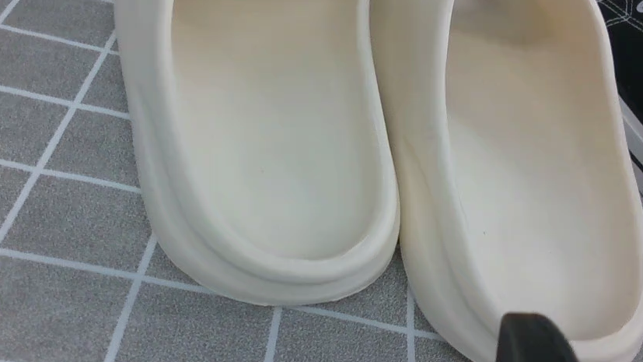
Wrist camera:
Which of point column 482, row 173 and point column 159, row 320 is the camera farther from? point column 482, row 173
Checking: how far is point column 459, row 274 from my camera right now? 23.2 centimeters
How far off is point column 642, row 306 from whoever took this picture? 23.7 centimeters
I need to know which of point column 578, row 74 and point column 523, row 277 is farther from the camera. point column 578, row 74
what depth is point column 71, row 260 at 23.8 centimeters
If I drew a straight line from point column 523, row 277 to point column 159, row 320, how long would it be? 12.8 centimeters
